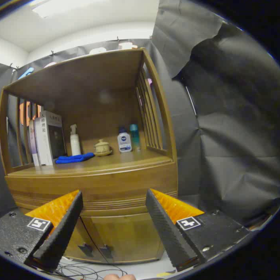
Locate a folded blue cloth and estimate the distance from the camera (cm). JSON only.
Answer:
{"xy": [74, 158], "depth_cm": 47.1}

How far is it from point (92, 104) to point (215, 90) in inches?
30.89

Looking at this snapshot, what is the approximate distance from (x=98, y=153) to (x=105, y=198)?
310 mm

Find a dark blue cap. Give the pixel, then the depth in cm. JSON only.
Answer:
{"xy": [121, 130], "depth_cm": 61.2}

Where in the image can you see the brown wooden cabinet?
[92,163]

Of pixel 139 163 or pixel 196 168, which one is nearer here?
pixel 139 163

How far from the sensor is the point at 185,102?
925 mm

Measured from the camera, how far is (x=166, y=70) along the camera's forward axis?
0.946 m

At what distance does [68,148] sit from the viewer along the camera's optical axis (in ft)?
1.973

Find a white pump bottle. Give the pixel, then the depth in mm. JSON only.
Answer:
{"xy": [75, 140], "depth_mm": 571}

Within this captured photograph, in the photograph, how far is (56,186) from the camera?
256 millimetres

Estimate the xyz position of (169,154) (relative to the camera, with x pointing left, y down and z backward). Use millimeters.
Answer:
(-79, 43, -334)

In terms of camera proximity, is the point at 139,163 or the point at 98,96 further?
the point at 98,96

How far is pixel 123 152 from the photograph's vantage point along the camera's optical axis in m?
0.606

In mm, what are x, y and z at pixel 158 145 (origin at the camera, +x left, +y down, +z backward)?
(-63, 22, -433)

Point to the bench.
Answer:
(112, 160)

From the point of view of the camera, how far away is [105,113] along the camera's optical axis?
2.074ft

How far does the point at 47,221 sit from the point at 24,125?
0.578 meters

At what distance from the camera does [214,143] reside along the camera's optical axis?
0.788m

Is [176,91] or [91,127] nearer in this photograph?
[91,127]

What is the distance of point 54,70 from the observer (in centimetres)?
28.7

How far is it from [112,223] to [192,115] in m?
0.933
